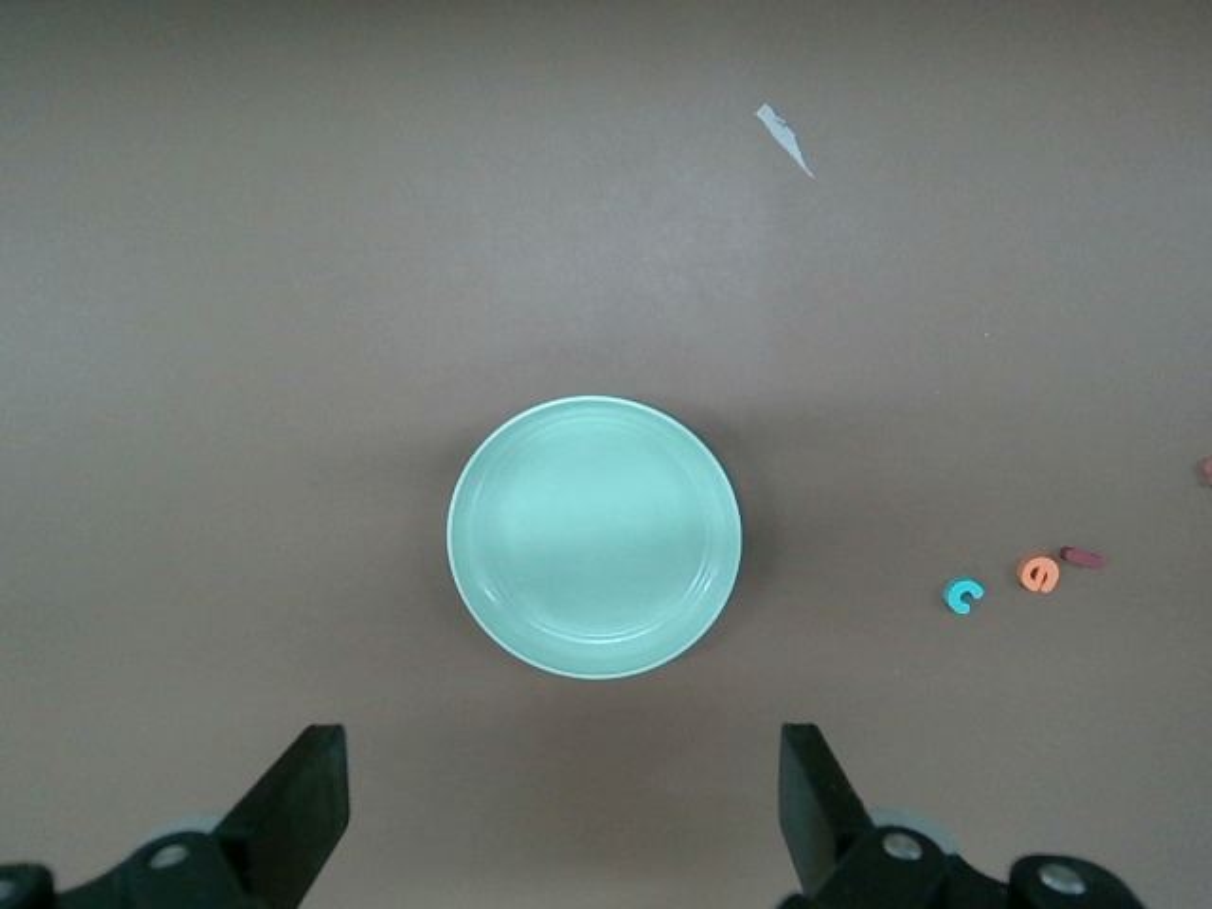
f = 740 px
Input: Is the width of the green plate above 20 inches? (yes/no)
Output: no
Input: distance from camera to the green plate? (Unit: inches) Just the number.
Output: 20.1
